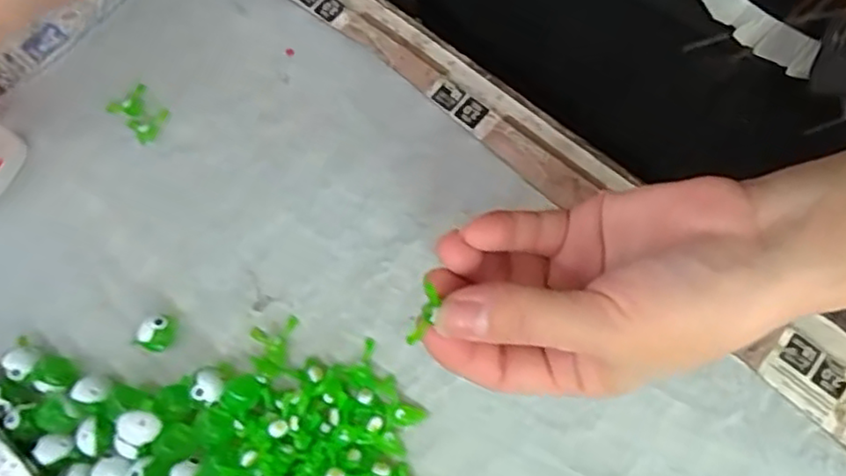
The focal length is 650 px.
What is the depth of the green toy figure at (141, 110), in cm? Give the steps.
Edge pixels: (114, 100), (154, 140)
Real size ~ 2.8 cm
Size in the image = sqrt((154 - 114)**2 + (140 - 100)**2) = 57 px
Distance from the camera = focal length * real size / size in the image = 650 * 2.8 / 57 = 31.9 cm
